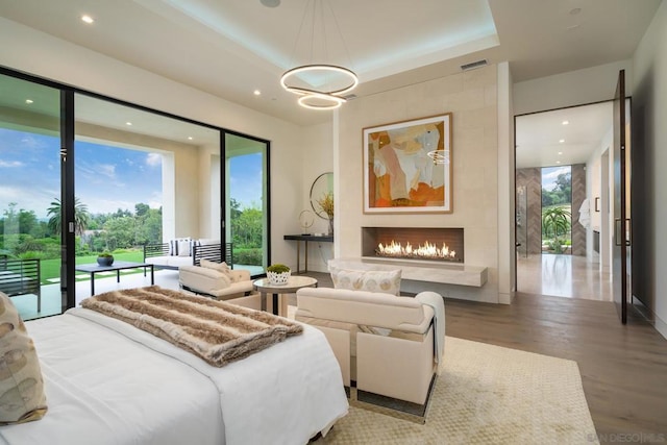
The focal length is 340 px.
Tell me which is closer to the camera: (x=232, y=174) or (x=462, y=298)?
(x=462, y=298)

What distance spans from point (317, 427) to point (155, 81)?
490 cm

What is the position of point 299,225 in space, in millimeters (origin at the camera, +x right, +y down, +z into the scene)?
(-744, 69, 7469)

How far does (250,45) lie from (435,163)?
10.2ft

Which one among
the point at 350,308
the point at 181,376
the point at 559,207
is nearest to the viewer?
the point at 181,376

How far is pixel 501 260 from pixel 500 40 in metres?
2.80

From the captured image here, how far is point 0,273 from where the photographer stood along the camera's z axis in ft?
11.8

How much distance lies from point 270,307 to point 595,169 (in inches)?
388

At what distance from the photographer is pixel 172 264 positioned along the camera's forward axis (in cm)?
617

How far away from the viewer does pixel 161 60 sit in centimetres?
434

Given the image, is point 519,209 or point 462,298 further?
point 519,209

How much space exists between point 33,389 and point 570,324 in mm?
4428

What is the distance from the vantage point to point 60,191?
3.93 metres

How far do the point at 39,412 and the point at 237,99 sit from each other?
5547mm

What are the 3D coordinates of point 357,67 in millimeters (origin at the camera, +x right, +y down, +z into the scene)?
(383, -2427, 5316)

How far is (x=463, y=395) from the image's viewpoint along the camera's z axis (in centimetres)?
224

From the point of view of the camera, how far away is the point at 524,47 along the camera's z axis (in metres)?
4.17

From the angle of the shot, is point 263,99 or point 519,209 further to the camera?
point 519,209

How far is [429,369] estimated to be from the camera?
2.19 m

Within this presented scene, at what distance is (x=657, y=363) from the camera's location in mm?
2729

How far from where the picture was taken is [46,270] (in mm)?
3863

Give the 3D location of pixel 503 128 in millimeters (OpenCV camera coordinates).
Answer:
(2328, -1282, 4648)

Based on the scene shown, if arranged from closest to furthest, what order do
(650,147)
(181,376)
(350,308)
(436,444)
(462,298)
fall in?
(181,376) < (436,444) < (350,308) < (650,147) < (462,298)
